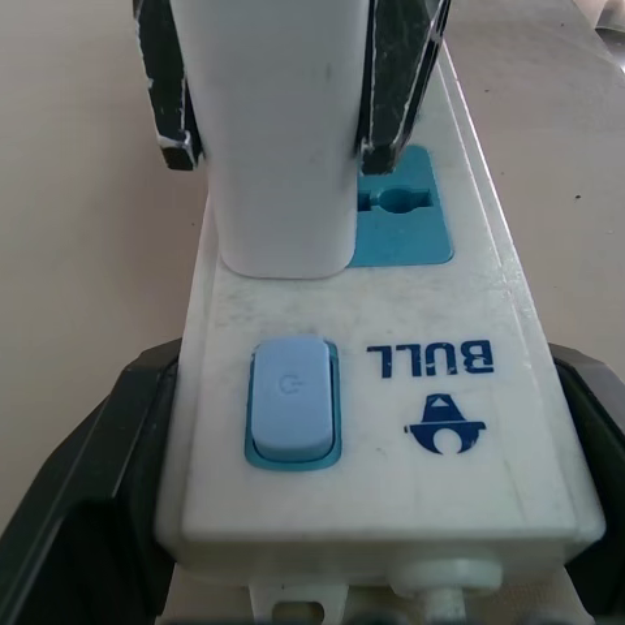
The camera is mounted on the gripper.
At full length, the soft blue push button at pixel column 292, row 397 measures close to 0.8 inches.
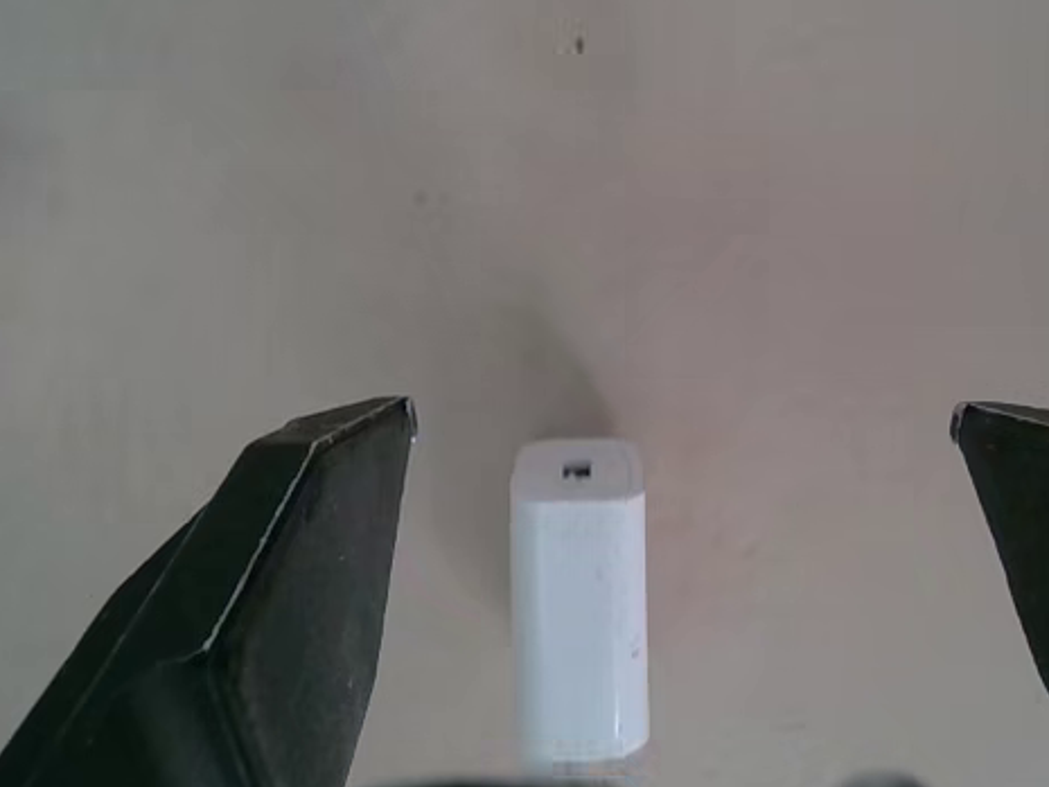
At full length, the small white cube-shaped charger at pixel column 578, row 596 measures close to 1.9 inches.
